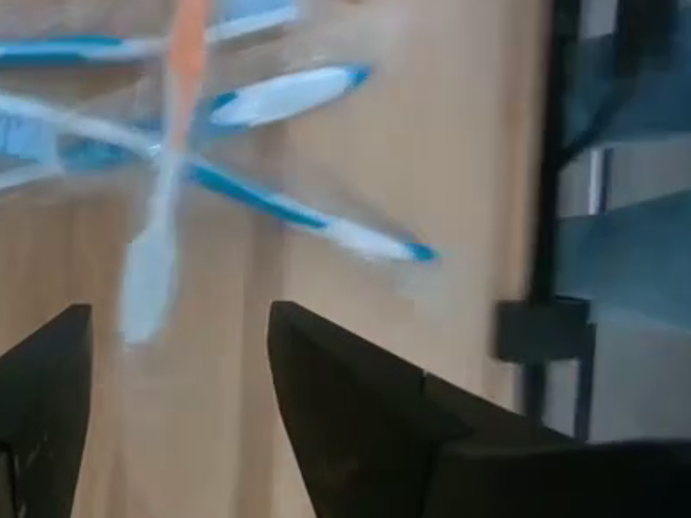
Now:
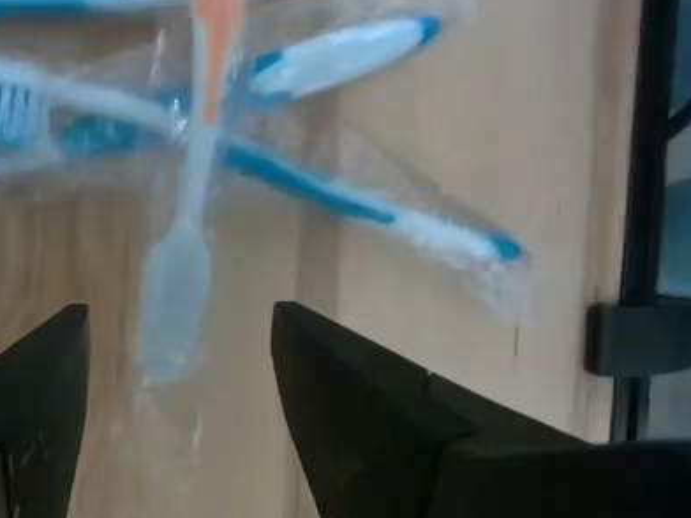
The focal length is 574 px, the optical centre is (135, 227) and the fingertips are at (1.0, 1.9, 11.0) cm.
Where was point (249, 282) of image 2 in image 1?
[209, 273]
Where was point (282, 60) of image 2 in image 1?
[237, 99]
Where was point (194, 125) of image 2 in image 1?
[165, 149]
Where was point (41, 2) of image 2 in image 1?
[51, 55]
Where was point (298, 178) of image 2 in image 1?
[248, 192]
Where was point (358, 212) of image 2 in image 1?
[297, 219]
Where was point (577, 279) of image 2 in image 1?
[485, 279]
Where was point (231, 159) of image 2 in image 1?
[193, 175]
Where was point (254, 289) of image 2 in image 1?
[214, 279]
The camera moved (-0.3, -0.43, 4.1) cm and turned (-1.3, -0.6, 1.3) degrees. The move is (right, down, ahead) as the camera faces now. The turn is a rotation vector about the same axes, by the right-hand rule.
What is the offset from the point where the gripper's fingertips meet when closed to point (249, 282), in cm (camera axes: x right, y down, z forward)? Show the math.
Same point in image 1: (209, 273)
Lens distortion: small
Without the rotation = (209, 273) rotated by (1.3, 0.6, -1.3) degrees = (216, 258)
Parallax in x = 216 - 249 = -33 px
Pixels from centre = 216 - 135 = 81 px
Depth = (focal length * move right - pixels from centre * move ahead) / parallax = (574 * (-0.3) - 81 * 4.1) / (-33) = (-172.2 - 332.1) / (-33) = -504.3 / (-33) = 15.3 cm
Right of the camera = (x - centre x) * depth / focal length = (249 - 135) * 15.3 / 574 = 3.0 cm
Down from the camera = (y - centre y) * depth / focal length = (282 - 227) * 15.3 / 574 = 1.5 cm
Offset = (right, down, depth) - fingertips = (3.0, 1.5, 15.3) - (1.0, 1.9, 11.0) = (2.0, -0.4, 4.3) cm
Would the fingertips close on that exact spot? no
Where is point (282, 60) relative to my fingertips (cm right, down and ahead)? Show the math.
Same point in image 1: (237, 99)
Lens distortion: small
Without the rotation = (237, 99) rotated by (1.3, 0.6, -1.3) degrees = (241, 83)
Parallax in x = 241 - 282 = -41 px
Pixels from centre = 241 - 135 = 106 px
Depth = (focal length * move right - pixels from centre * move ahead) / parallax = (574 * (-0.3) - 106 * 4.1) / (-41) = (-172.2 - 434.6) / (-41) = -606.8 / (-41) = 14.8 cm
Right of the camera = (x - centre x) * depth / focal length = (282 - 135) * 14.8 / 574 = 3.8 cm
Down from the camera = (y - centre y) * depth / focal length = (60 - 227) * 14.8 / 574 = -4.3 cm
Offset = (right, down, depth) - fingertips = (3.8, -4.3, 14.8) - (1.0, 1.9, 11.0) = (2.8, -6.2, 3.8) cm
Would the fingertips close on that exact spot? no
